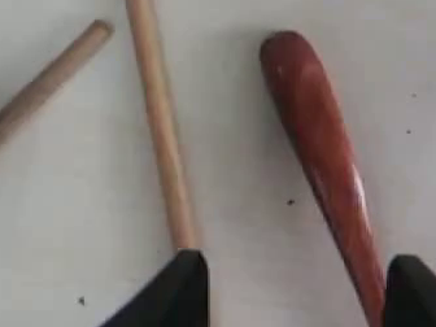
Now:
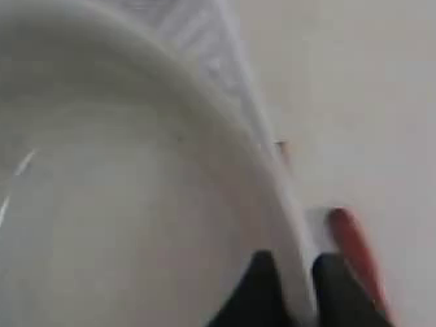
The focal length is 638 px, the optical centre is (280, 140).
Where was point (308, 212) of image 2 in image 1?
[233, 35]
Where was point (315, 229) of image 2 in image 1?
[250, 72]
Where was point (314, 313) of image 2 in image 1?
on the gripper
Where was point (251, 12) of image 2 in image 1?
out of view
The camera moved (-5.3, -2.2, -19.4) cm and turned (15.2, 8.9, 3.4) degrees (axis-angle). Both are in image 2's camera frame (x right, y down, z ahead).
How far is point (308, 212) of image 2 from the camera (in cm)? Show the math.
In image 1: (233, 35)
Lens distortion: small
Corrected for the turn = (233, 35) rotated by (-15.2, -8.9, -3.4) degrees = (130, 211)
Parallax in x = 130 − 308 = -178 px
Pixels from centre = 130 − 280 = -150 px
Depth = (focal length × move right − pixels from centre × move ahead) / parallax = (638 × (-5.3) − (-150) × (-19.4)) / (-178) = (-3381.4 − 2910) / (-178) = -6291.4 / (-178) = 35.3 cm
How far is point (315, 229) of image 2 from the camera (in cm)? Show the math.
In image 1: (250, 72)
Lens distortion: small
Corrected for the turn = (250, 72) rotated by (-15.2, -8.9, -3.4) degrees = (149, 248)
Parallax in x = 149 − 315 = -166 px
Pixels from centre = 149 − 280 = -131 px
Depth = (focal length × move right − pixels from centre × move ahead) / parallax = (638 × (-5.3) − (-131) × (-19.4)) / (-166) = (-3381.4 − 2541.4) / (-166) = -5922.8 / (-166) = 35.7 cm
